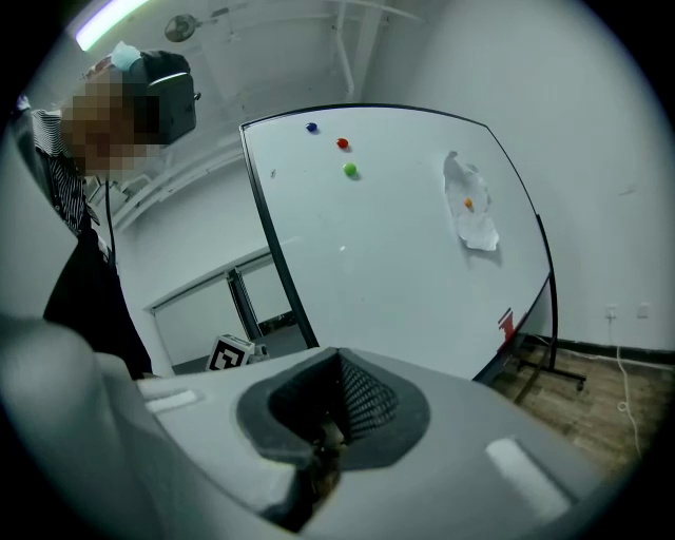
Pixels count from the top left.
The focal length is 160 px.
Prompt: Which is nearest the camera out of point (438, 274) and point (224, 275)?
a: point (224, 275)
b: point (438, 274)
Response: b: point (438, 274)

Prompt: From where this photo was taken, how far away is point (442, 153)?
a: 64.5cm
b: 39.9cm
c: 104.1cm
Response: b: 39.9cm

Prompt: Is it point (283, 219) or point (421, 201) that's closer to the camera?
a: point (421, 201)
b: point (283, 219)
Response: b: point (283, 219)

Prompt: Report the depth value at point (435, 233).
a: 34.6cm
b: 63.9cm
Response: a: 34.6cm

Prompt: Where along the depth axis is point (252, 234), counting from the camera?
a: 155.3cm
b: 77.1cm
c: 38.3cm
Response: a: 155.3cm

Prompt: Based on this photo, what's the distance between point (283, 219) and point (252, 234)?
a: 151.7cm
b: 552.2cm
c: 289.4cm
d: 79.5cm
Response: a: 151.7cm

Prompt: How far are point (435, 233) and point (421, 201) from each other?
a: 8.5cm
b: 15.0cm
Response: a: 8.5cm

